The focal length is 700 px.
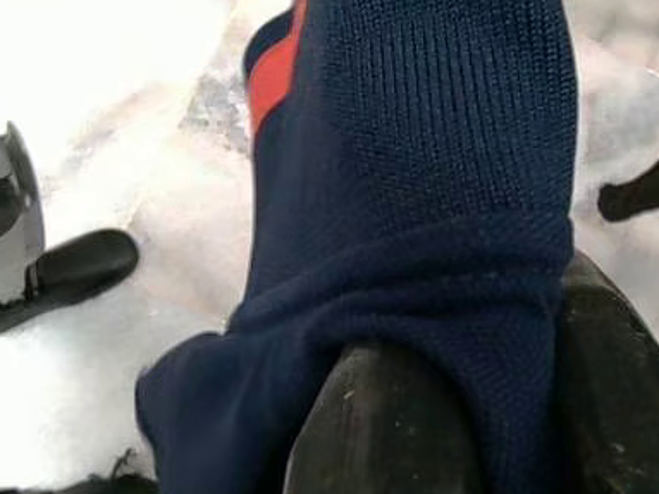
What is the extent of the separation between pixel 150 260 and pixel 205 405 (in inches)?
28.51

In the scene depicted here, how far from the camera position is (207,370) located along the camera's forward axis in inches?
4.53

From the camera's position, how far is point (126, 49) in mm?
904

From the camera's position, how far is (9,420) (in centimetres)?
73.5

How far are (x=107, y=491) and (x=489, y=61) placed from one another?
2.302 ft

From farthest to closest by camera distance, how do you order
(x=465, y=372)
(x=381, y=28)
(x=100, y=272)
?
(x=100, y=272) → (x=381, y=28) → (x=465, y=372)

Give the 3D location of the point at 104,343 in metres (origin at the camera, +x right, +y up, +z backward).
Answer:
(-0.245, -0.106, -0.780)

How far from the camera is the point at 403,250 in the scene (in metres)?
0.072

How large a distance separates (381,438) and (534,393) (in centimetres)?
1.5

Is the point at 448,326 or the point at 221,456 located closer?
the point at 448,326

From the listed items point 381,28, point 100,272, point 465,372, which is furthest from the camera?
point 100,272

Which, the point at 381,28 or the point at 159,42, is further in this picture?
the point at 159,42

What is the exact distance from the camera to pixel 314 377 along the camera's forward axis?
7.7cm

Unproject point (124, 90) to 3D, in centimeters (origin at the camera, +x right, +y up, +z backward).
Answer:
(-24.8, 19.1, -88.5)

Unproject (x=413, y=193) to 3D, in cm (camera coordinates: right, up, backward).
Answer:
(1.0, 0.6, -7.8)

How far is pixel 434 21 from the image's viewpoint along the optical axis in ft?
0.274

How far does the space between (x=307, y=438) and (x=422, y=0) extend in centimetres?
5.4

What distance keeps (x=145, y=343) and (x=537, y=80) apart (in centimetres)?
75.2

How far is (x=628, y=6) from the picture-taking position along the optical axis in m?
0.974

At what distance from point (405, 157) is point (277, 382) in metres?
0.031

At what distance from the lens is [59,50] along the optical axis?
0.901 meters

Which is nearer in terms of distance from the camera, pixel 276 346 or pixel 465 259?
pixel 465 259

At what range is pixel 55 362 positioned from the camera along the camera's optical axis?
2.495 ft
